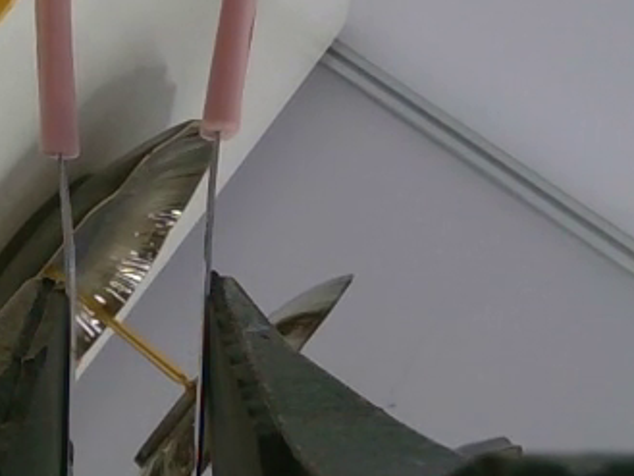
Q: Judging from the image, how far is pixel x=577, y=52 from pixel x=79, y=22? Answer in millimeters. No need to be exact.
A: 505 millimetres.
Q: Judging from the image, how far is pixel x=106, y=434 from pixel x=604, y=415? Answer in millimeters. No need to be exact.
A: 529 millimetres.
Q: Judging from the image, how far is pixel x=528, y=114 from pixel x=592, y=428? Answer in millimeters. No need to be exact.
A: 353 millimetres.
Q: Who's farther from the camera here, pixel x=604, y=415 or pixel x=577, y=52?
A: Pixel x=604, y=415.
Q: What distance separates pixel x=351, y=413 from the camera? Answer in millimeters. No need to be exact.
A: 89 millimetres.
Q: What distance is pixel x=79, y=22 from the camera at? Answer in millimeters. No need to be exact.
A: 312 millimetres.
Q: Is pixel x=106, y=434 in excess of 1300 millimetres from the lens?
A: No.
